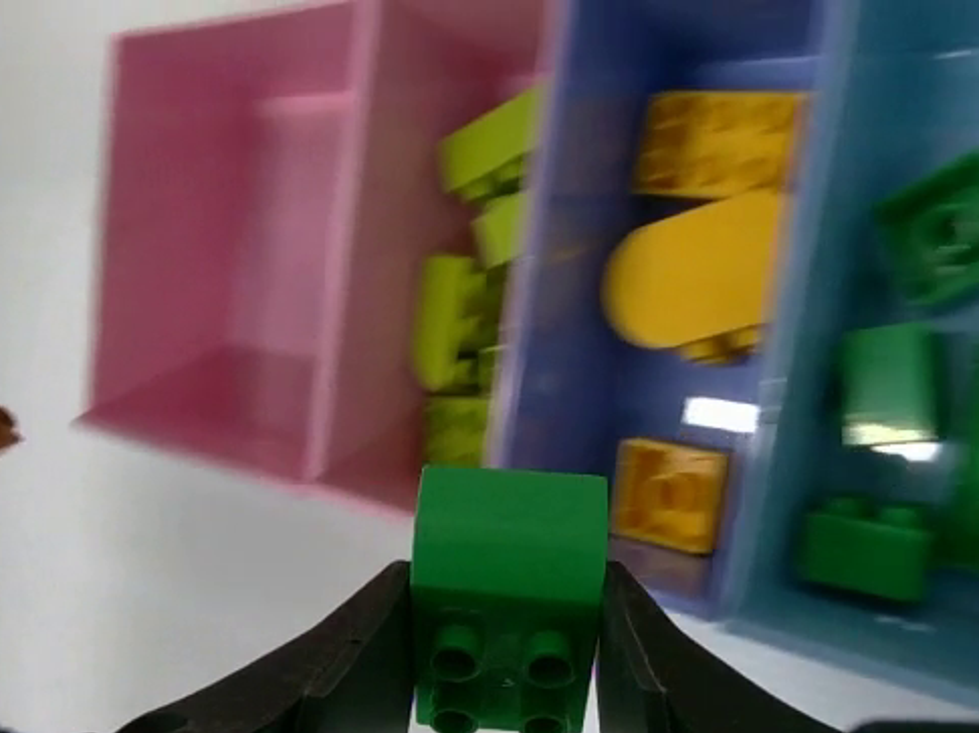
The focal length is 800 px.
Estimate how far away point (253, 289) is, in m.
0.387
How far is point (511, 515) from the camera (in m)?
0.132
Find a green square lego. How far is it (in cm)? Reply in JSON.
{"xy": [511, 544], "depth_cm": 12.9}
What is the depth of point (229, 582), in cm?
40.7
